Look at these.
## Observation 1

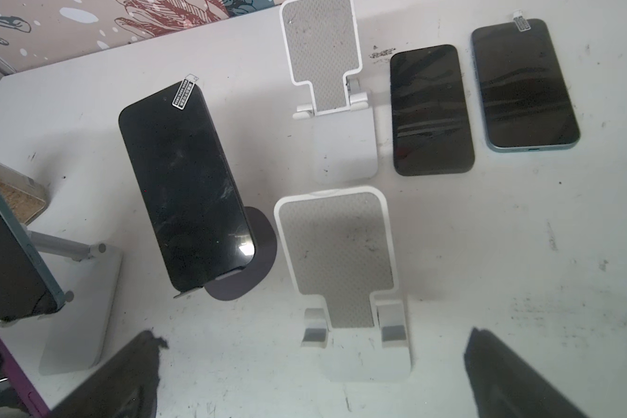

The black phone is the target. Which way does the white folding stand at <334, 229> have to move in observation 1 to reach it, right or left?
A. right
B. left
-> A
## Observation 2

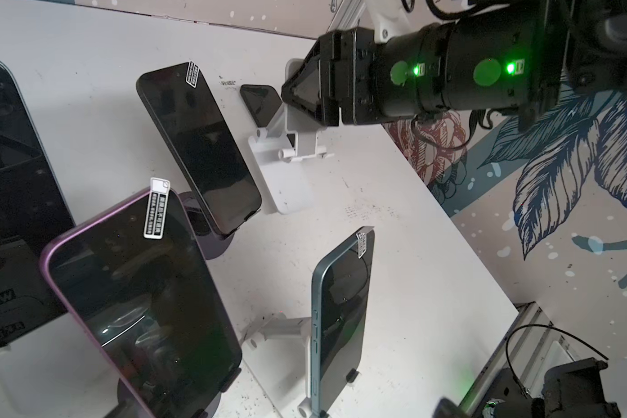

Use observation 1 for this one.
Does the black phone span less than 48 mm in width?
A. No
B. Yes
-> A
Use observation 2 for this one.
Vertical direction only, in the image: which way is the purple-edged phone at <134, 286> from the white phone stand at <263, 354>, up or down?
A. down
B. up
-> B
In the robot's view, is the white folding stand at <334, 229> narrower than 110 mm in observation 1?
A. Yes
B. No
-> A
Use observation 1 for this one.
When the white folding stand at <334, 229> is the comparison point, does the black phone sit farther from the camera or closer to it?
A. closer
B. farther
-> B
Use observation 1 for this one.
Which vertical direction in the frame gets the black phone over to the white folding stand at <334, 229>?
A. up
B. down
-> B
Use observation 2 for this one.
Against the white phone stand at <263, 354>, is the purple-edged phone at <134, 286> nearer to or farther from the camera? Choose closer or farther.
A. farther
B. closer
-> B
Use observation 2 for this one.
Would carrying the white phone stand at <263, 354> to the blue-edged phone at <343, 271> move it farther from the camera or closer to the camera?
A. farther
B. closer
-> B
